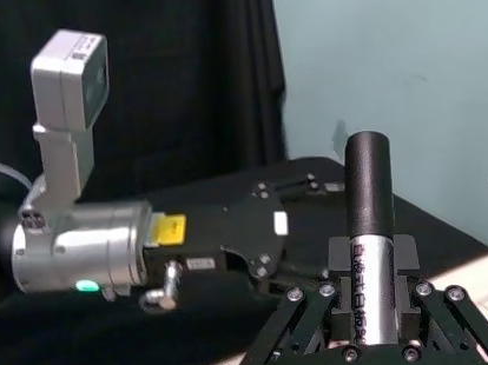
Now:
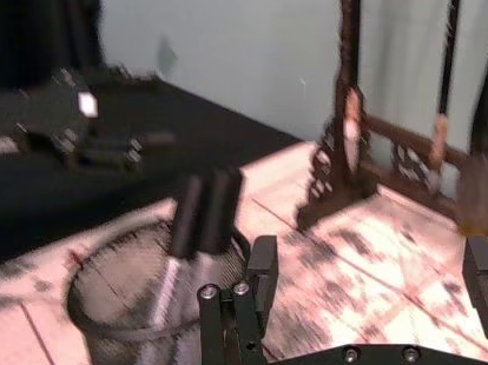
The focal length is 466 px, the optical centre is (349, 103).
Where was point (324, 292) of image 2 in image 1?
out of view
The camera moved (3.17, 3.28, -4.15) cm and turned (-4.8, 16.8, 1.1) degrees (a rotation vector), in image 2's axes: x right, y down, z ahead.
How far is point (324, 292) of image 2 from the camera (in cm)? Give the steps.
Same point in image 1: out of view, so can't triangulate
Estimated depth ≈ 43.3 cm
